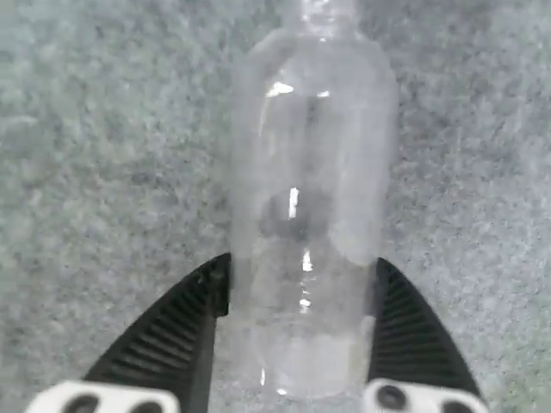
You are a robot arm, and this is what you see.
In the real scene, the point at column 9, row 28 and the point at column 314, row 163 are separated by 0.094 m, point to point.
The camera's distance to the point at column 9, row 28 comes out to 0.107 m.
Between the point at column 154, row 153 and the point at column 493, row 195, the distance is 0.121 m.
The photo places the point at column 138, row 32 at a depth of 0.112 m.
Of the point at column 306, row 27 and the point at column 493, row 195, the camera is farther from the point at column 493, row 195.
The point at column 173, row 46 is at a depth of 0.115 m.
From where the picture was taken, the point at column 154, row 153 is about 0.122 m away.
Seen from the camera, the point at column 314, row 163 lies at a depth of 0.118 m.
